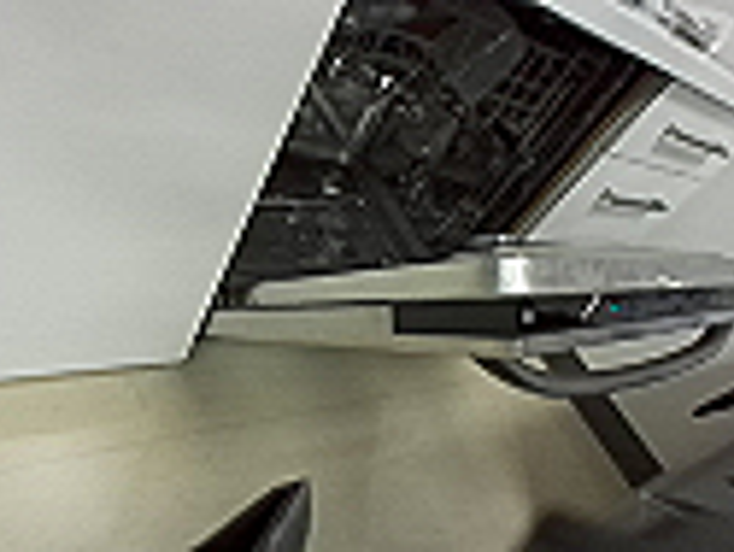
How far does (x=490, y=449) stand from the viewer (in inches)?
51.02

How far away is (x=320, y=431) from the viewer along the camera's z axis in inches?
43.57

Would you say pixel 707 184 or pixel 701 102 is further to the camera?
pixel 707 184

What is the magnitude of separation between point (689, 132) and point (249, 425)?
1037mm

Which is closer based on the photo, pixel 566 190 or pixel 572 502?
pixel 566 190

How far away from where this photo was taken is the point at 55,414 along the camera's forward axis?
0.899m

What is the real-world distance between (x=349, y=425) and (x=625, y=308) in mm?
756

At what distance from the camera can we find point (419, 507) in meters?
1.089

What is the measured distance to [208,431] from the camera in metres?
0.996

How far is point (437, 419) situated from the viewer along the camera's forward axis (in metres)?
1.279

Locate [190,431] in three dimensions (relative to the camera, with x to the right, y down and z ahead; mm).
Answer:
(-320, 284, 981)

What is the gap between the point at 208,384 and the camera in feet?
3.488

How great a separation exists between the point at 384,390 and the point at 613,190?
0.676m

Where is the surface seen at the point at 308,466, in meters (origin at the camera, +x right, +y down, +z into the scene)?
(-0.113, 0.371, 1.039)

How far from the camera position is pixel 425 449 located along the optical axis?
120.4 centimetres

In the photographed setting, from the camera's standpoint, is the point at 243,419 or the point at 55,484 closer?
the point at 55,484

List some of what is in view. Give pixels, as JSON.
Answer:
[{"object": "dishwasher", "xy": [478, 179]}]

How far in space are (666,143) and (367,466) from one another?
0.886 metres
